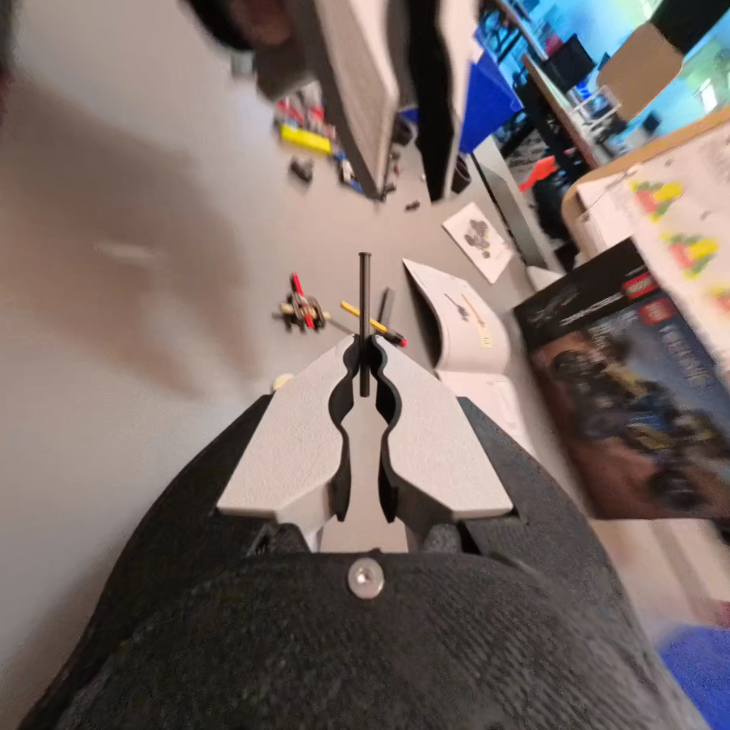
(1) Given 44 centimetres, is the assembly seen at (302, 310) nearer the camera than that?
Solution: Yes.
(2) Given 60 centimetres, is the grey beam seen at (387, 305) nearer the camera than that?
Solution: Yes.
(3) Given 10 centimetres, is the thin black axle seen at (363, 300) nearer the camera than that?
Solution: No.
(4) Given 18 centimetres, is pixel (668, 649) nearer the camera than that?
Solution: No.
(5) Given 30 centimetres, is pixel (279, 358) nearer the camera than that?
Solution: Yes.
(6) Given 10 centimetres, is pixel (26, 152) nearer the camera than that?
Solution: No.
